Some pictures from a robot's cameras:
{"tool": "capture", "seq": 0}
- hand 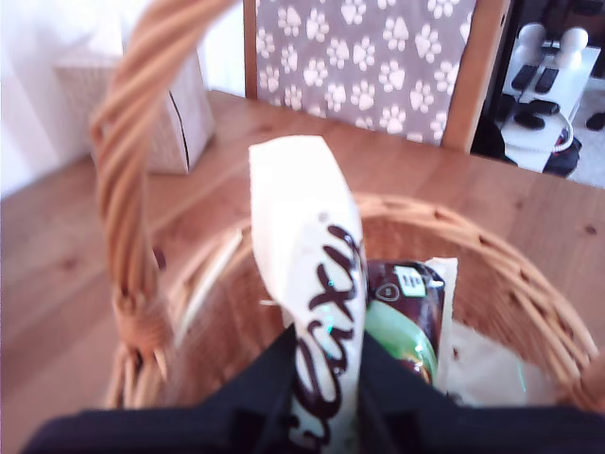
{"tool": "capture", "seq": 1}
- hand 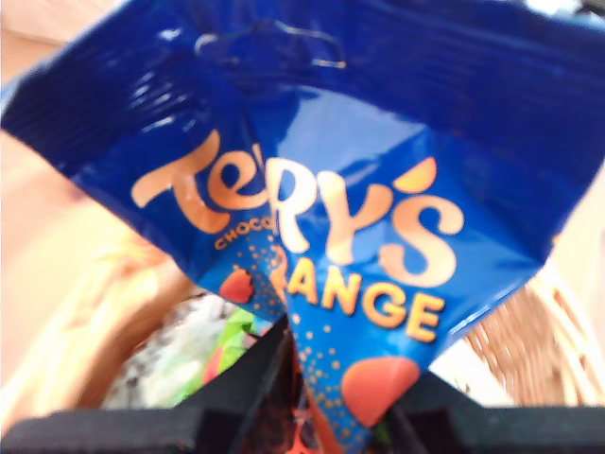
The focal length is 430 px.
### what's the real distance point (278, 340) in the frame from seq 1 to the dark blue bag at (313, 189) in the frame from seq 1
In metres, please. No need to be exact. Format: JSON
{"result_m": 0.05}

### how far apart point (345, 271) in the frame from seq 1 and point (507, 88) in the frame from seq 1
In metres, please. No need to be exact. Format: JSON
{"result_m": 0.04}

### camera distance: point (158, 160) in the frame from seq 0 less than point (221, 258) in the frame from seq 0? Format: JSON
{"result": false}

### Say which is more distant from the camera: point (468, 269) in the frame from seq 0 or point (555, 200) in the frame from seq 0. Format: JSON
{"result": "point (555, 200) in the frame from seq 0"}

